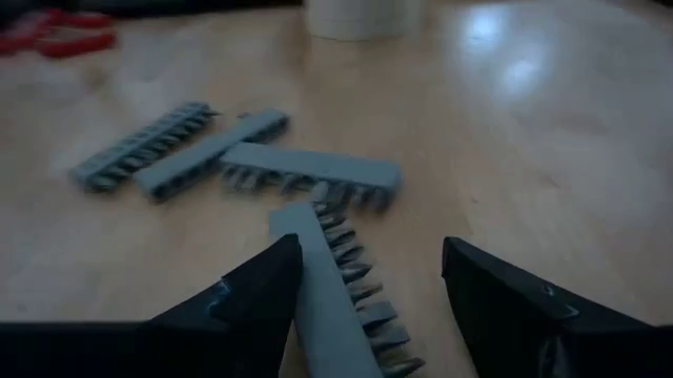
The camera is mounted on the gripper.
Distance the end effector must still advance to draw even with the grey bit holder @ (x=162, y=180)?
4.3cm
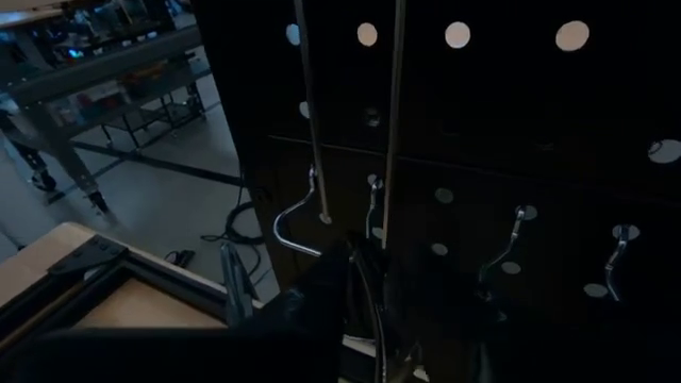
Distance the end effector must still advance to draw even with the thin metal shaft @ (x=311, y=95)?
5.4cm
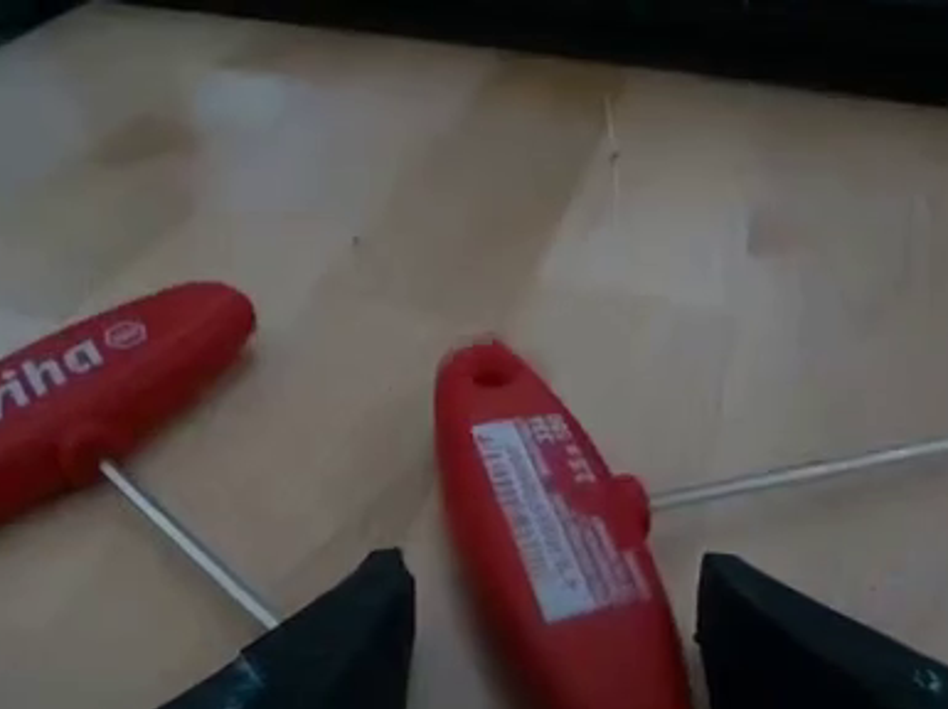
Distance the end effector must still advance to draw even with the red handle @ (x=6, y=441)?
2.0cm
